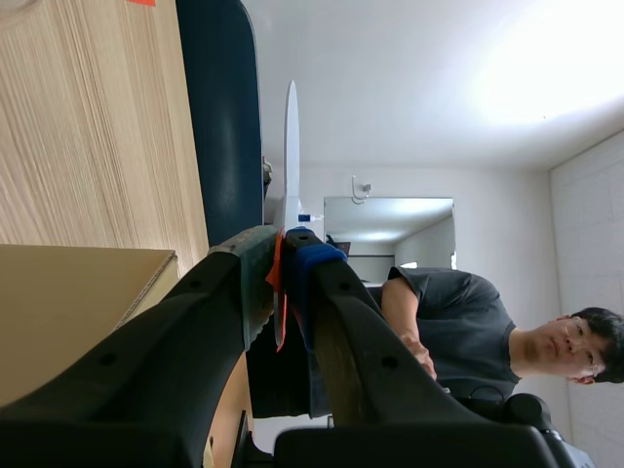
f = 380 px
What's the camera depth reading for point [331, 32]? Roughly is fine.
1.4 m.

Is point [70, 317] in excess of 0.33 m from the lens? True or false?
False.

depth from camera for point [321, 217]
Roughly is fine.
2.9 m.

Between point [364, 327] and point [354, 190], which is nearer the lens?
Point [364, 327].

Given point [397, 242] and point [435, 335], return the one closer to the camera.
Point [435, 335].

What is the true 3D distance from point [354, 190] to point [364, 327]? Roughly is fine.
2.8 m.

